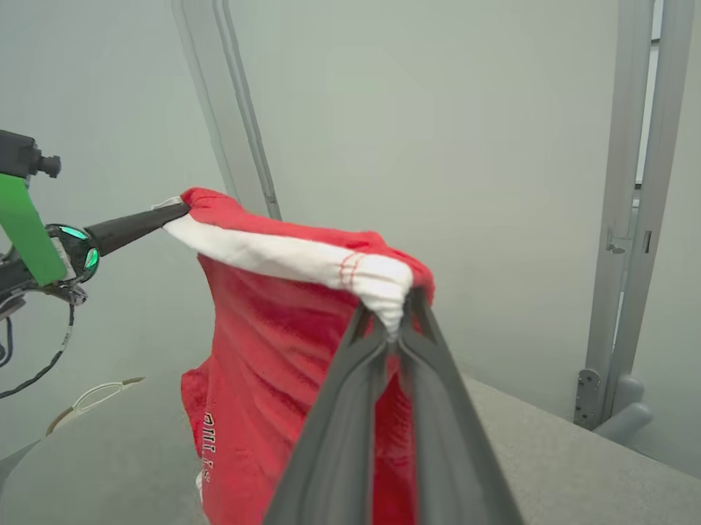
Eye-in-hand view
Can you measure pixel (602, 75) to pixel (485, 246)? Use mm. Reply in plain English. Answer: 306 millimeters or so.
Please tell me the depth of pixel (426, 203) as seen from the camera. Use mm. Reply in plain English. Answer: Approximately 685 millimeters.
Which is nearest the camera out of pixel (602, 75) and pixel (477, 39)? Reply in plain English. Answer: It looks like pixel (602, 75) is nearer.
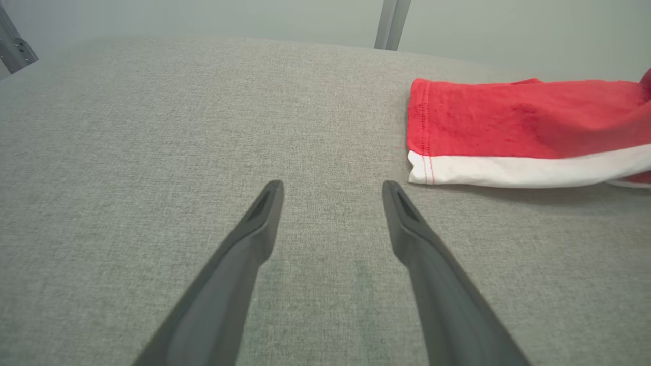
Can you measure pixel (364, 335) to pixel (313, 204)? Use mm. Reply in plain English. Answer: 73 millimeters or so.
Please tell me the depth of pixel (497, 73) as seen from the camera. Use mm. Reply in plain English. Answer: Approximately 320 millimeters.
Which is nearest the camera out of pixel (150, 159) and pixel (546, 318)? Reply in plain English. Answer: It looks like pixel (546, 318) is nearer.
